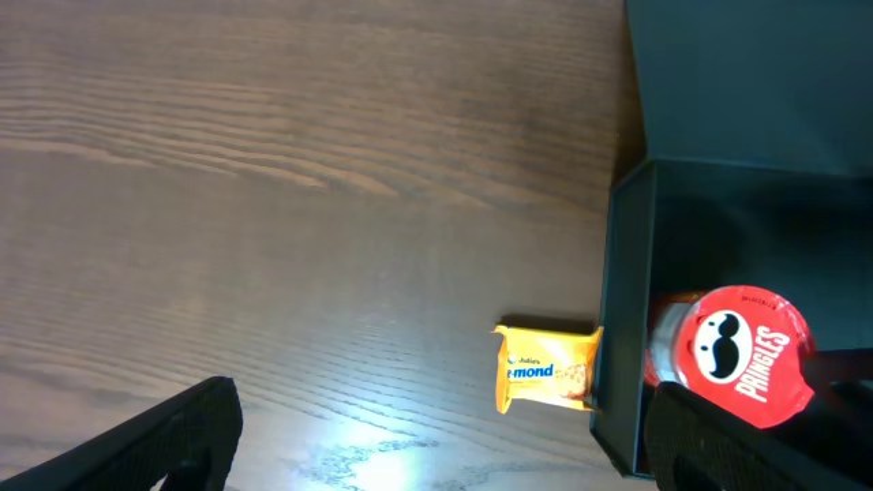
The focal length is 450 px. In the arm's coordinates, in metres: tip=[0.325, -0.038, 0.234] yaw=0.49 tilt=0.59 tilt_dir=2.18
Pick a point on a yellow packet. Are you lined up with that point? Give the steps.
Yellow packet: at (547, 356)
Spot straight below the gripper: (464, 333)
Gap right in the picture ~ 0.059 m
Gap up in the picture ~ -0.013 m
Picture right, in the arm's axes = (cos(yaw), sin(yaw)) = (cos(0.49), sin(0.49)) = (0.882, 0.471)
Picture up, in the arm's axes = (-sin(yaw), cos(yaw)) = (-0.471, 0.882)
Move = gap right * picture right + gap up * picture up = 0.059 * (0.882, 0.471) + (-0.013) * (-0.471, 0.882) = (0.058, 0.016) m
Goal = tip + move = (0.325, -0.038) + (0.058, 0.016) = (0.383, -0.022) m
Distance to move = sqrt(0.058**2 + 0.016**2) = 0.060 m
Lined up (within 0.02 m)? 0.060 >= 0.02, so no
